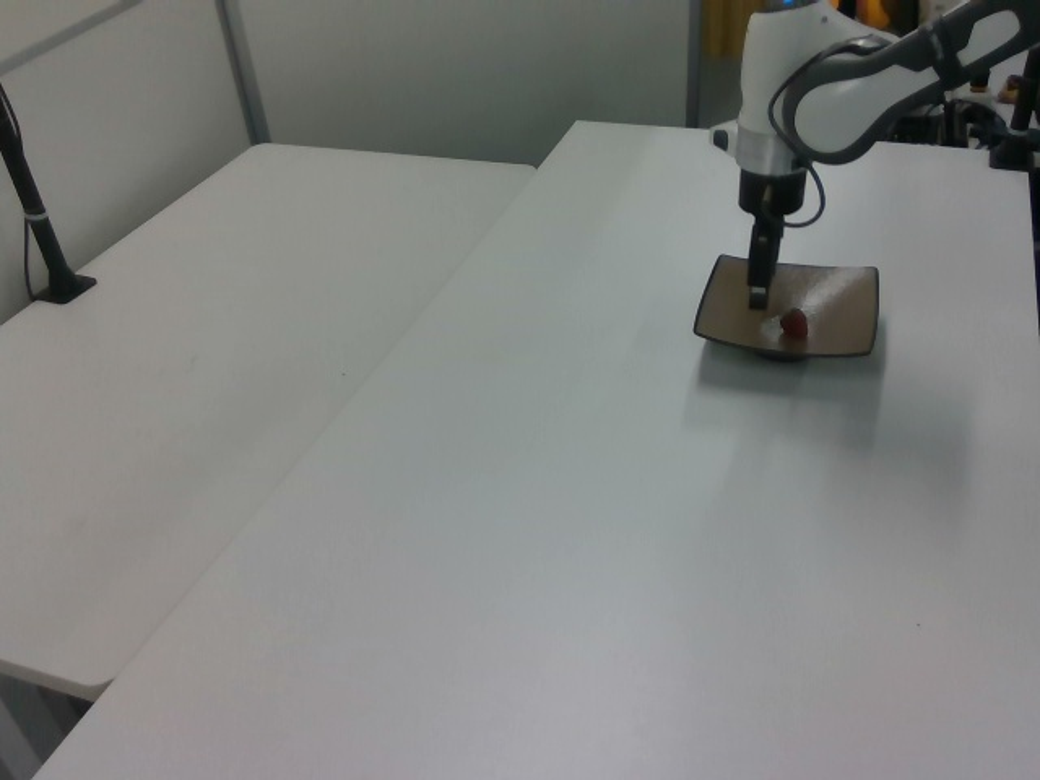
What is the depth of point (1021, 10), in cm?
85.4
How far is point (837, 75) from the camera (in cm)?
94.4
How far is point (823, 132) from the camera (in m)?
0.96
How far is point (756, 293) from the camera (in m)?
1.19
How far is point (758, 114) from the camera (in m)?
1.08
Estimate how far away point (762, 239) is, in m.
1.14
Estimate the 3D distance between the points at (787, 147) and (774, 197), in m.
0.06
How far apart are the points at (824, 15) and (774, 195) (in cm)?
19.9
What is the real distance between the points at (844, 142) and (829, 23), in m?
0.15
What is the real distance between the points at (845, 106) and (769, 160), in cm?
16.2
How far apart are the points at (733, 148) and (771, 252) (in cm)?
12.7
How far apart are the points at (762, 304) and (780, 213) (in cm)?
11.4
